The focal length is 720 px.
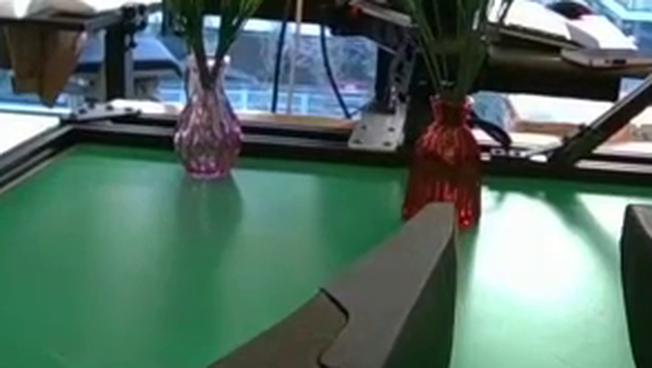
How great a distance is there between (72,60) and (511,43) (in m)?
1.32

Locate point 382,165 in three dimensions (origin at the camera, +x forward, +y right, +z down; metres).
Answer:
(0.748, 0.060, -0.020)

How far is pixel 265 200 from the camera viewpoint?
663 mm

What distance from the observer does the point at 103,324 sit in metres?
0.48

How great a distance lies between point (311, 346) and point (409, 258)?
0.072 feet

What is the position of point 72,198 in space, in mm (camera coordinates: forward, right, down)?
(656, -205, 9)

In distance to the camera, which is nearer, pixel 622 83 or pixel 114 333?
pixel 114 333

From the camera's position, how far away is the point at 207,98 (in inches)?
27.05

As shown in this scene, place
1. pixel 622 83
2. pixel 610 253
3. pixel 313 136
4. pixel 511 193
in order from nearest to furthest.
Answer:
1. pixel 610 253
2. pixel 511 193
3. pixel 313 136
4. pixel 622 83

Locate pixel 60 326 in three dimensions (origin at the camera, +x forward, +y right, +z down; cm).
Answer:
(47.7, -15.2, 8.3)

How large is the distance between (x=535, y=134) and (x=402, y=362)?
785 mm

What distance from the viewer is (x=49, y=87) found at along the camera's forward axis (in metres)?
2.04

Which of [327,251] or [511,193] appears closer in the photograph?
[327,251]

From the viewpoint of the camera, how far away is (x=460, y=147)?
59.2 centimetres

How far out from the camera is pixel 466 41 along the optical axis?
0.55m

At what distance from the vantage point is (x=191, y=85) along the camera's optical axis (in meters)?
0.70

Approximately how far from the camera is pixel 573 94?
1025 millimetres

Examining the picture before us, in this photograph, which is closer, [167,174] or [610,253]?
[610,253]

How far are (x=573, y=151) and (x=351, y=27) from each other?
0.26 m

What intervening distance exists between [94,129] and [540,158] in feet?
1.51

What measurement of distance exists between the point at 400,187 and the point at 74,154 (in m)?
0.32

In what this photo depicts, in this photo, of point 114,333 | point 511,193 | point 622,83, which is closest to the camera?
point 114,333

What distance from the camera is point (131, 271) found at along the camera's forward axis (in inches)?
21.31
